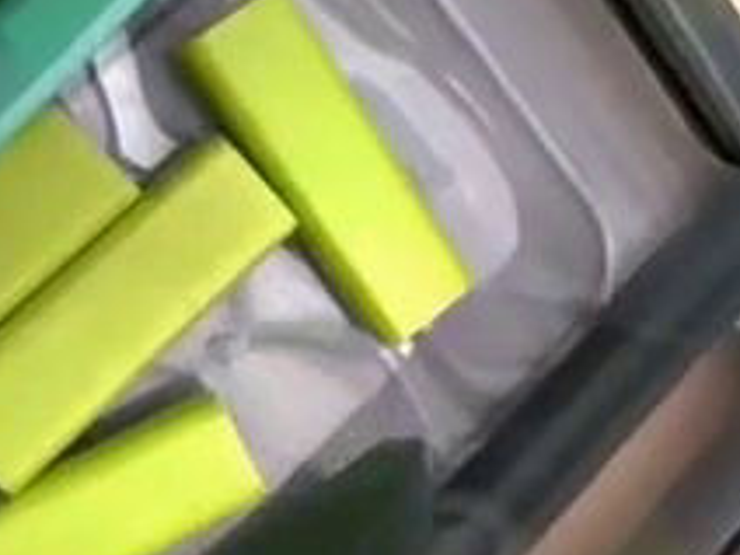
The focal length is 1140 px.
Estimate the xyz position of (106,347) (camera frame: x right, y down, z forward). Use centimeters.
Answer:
(-5.0, 1.4, 22.8)

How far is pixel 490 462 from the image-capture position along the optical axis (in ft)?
0.91

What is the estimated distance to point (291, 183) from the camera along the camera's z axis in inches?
9.43

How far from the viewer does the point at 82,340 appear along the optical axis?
0.23m

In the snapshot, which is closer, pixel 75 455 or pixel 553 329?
pixel 75 455

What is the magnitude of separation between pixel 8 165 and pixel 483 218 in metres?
0.11

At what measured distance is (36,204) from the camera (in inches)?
8.68

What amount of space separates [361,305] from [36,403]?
0.225ft

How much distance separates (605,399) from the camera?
0.908 feet

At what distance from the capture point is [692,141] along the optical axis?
0.29 metres

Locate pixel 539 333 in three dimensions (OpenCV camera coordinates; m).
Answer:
(0.043, 0.014, 0.282)

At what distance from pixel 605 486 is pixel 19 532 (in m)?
0.14

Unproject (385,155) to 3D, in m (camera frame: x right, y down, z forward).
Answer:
(0.004, -0.026, 0.246)

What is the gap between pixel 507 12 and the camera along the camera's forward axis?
0.880 ft

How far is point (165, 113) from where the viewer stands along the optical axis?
0.24 m

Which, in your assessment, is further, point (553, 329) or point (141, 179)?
point (553, 329)

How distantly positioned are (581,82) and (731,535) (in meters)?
0.12

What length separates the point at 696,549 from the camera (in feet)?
0.95

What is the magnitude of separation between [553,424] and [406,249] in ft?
0.20

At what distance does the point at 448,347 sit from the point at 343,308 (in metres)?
0.03
